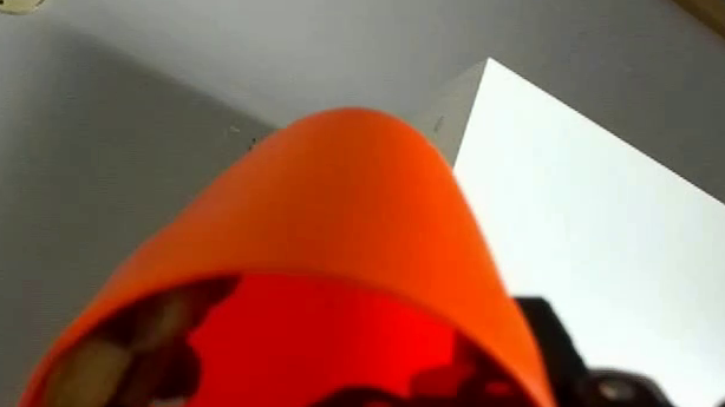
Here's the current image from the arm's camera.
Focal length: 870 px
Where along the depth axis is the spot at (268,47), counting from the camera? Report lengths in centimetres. 105.1
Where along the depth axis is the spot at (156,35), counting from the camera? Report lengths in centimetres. 97.6
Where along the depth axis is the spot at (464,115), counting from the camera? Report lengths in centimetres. 77.2
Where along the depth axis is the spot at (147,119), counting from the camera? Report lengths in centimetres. 95.4
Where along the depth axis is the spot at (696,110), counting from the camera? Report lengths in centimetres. 146.8
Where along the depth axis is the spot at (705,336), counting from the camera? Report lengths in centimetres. 87.9
